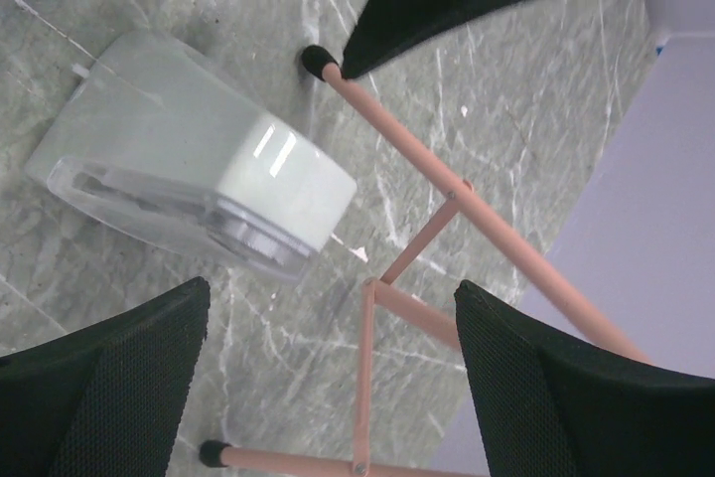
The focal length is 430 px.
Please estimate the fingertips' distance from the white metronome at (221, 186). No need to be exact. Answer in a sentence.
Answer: The fingertips are 0.06 m from the white metronome at (221, 186).
